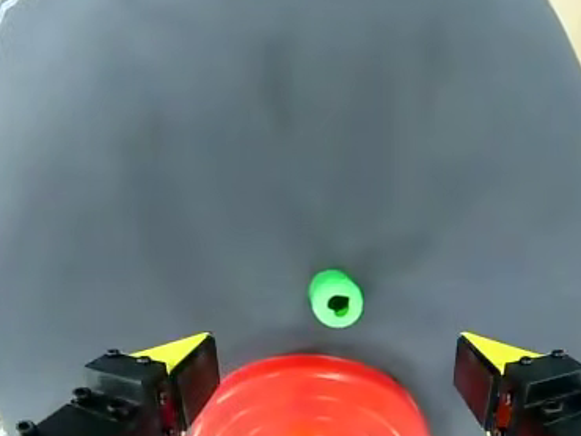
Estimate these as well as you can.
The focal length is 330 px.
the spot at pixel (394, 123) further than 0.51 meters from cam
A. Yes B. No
B

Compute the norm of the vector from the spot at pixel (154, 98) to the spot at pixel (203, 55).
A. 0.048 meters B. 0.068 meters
A

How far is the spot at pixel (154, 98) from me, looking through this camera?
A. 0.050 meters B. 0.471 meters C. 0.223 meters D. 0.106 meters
C

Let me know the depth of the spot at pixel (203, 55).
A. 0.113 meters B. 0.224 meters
B

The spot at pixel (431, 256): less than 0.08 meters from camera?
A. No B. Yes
A

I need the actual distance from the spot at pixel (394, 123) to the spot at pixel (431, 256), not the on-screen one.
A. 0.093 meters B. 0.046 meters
A

